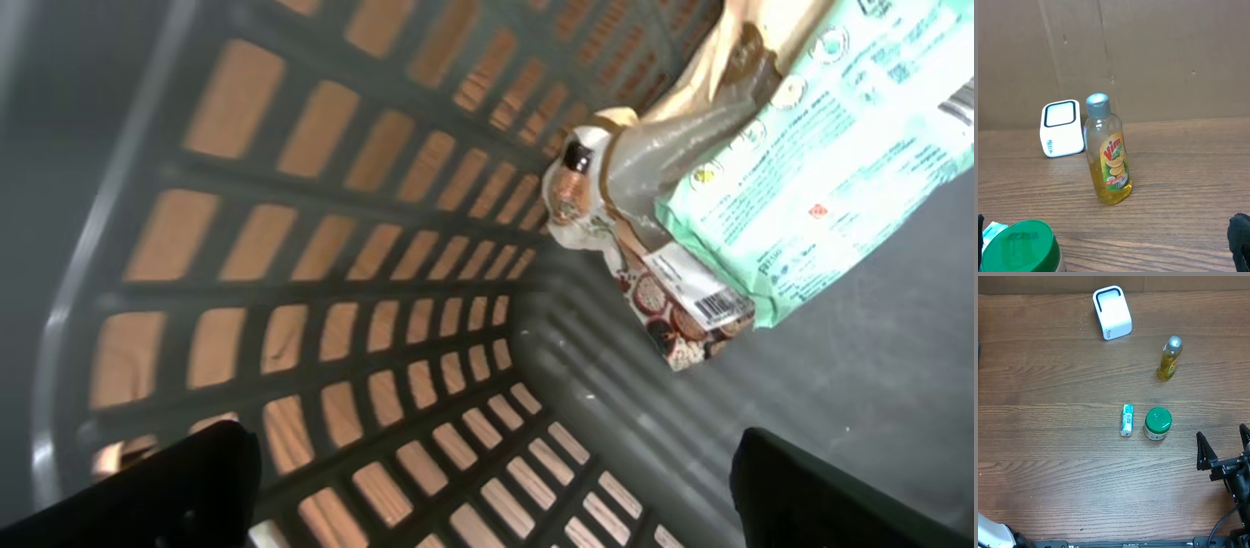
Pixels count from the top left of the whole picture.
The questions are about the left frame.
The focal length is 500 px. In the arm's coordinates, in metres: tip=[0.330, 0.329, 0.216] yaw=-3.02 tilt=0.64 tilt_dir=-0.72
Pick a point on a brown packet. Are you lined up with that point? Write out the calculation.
Brown packet: at (676, 304)
Spot straight below the gripper: (644, 339)
Offset right in the image: about 0.018 m
Offset up in the image: about 0.022 m
Image right, in the arm's axes = (cos(yaw), sin(yaw)) = (cos(-3.02), sin(-3.02)) = (-0.993, -0.121)
Image up, in the arm's axes = (-sin(yaw), cos(yaw)) = (0.121, -0.993)
Move = offset right * image right + offset up * image up = 0.018 * (-0.993, -0.121) + 0.022 * (0.121, -0.993) = (-0.015, -0.024) m
Target = tip + move = (0.330, 0.329) + (-0.015, -0.024) = (0.315, 0.305) m
Distance to move = sqrt((-0.015)^2 + (-0.024)^2) = 0.028 m
Lined up (within 0.02 m)? 0.028 >= 0.02, so no
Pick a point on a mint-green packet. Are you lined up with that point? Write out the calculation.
Mint-green packet: at (820, 137)
Spot straight below the gripper: (644, 339)
Offset right in the image: about 0.072 m
Offset up in the image: about 0.087 m
Image right, in the arm's axes = (cos(yaw), sin(yaw)) = (cos(-3.02), sin(-3.02)) = (-0.993, -0.121)
Image up, in the arm's axes = (-sin(yaw), cos(yaw)) = (0.121, -0.993)
Move = offset right * image right + offset up * image up = 0.072 * (-0.993, -0.121) + 0.087 * (0.121, -0.993) = (-0.061, -0.095) m
Target = tip + move = (0.330, 0.329) + (-0.061, -0.095) = (0.269, 0.234) m
Distance to move = sqrt((-0.061)^2 + (-0.095)^2) = 0.113 m
Lined up (within 0.02 m)? 0.113 >= 0.02, so no
